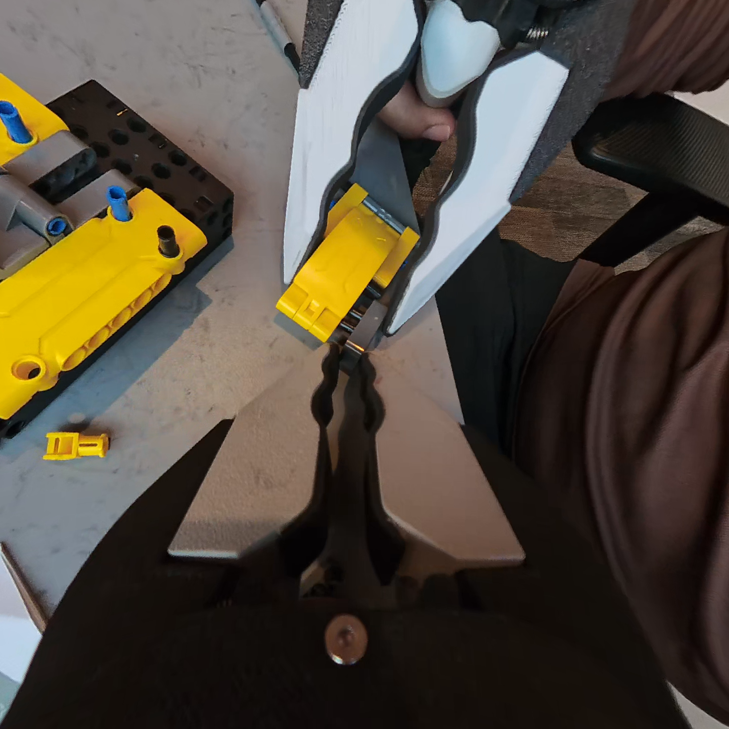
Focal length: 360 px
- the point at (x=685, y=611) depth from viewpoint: 209 mm
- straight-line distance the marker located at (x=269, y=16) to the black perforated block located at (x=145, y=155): 123 mm
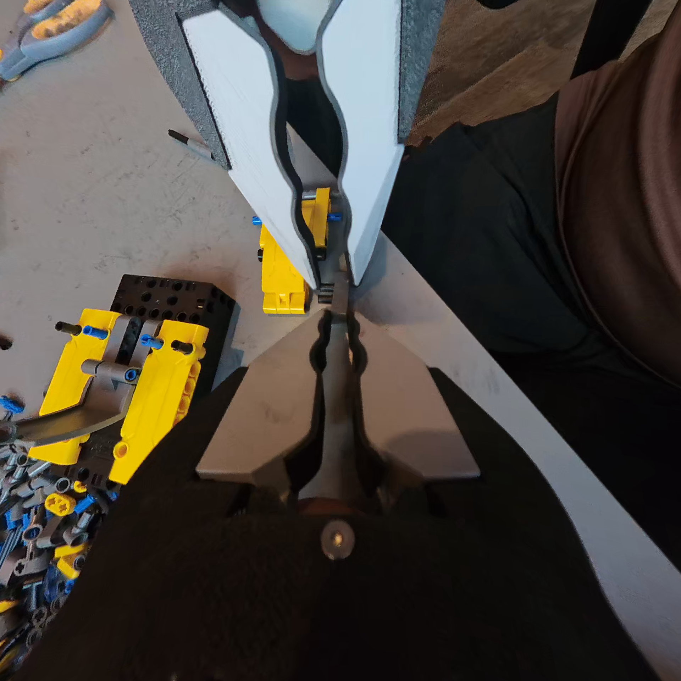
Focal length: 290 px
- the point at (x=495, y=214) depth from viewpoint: 249 mm
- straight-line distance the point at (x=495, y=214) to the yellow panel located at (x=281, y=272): 204 mm
